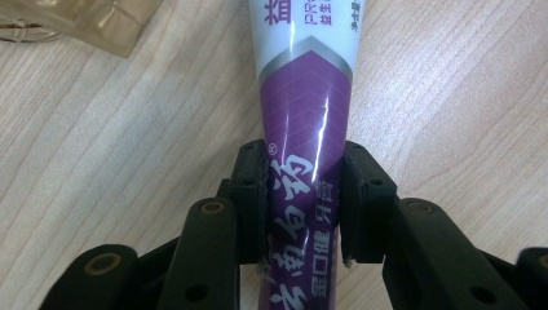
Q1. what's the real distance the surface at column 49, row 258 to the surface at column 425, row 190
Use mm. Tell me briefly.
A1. Roughly 157 mm in a straight line.

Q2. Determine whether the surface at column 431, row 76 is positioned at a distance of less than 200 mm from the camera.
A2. yes

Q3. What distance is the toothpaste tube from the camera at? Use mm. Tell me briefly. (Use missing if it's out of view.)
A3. 76 mm, roughly.

